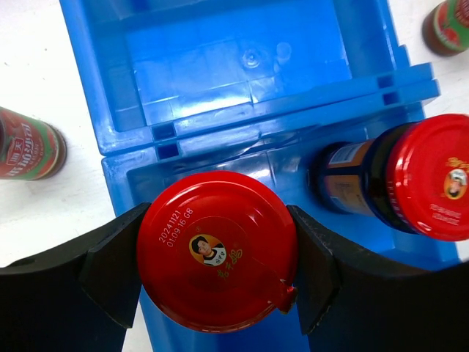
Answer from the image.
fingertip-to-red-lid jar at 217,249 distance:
40 mm
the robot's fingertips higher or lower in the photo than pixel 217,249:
higher
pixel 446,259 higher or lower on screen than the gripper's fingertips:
lower
